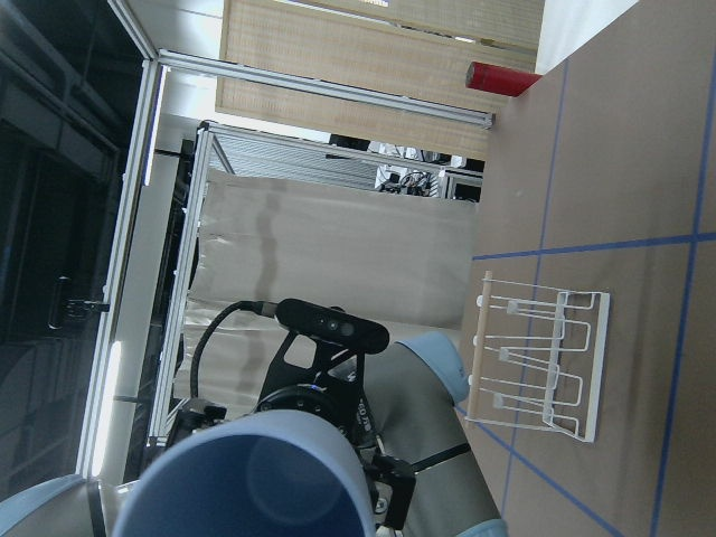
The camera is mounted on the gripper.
Prompt: Depth estimate for the spot at pixel (696, 498), please. In millimeters, please. Leave out the unit.
Response: 523

Prompt: Give me the depth of the spot at pixel (294, 457). In millimeters, please. Leave out the unit.
Response: 236

Prompt: Depth estimate for the spot at pixel (512, 484), please. In millimeters, please. Leave out the unit.
Response: 849

Prompt: Need depth of the spot at pixel (337, 118) from the camera. In millimeters, please. Leave out the unit.
Response: 1406

Prompt: Which has the larger depth value, the spot at pixel (632, 451) or the spot at pixel (455, 314)?
Response: spot at pixel (455, 314)

